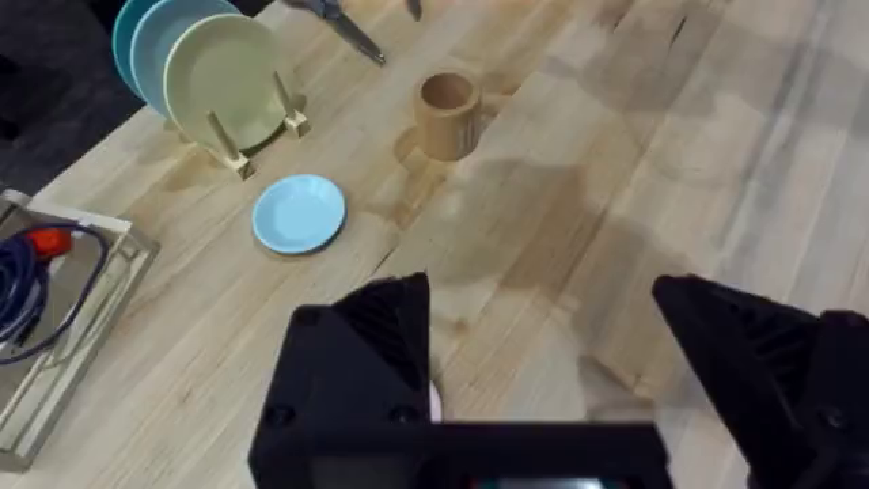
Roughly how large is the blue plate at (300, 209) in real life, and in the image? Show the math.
True size ≈ 7.8 cm
Edges: (253, 214), (344, 214)
Size in the image = 344 - 253 = 91 px
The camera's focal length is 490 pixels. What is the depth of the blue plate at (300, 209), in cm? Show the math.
Depth = focal length * true size / size in the image = 490 * 7.8 / 91 = 42.0 cm
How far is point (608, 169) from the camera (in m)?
0.444
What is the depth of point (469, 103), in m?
0.410
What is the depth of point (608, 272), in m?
0.394
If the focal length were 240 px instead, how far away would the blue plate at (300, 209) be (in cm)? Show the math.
Depth = focal length * true size / size in the image = 240 * 7.8 / 91 = 20.6 cm
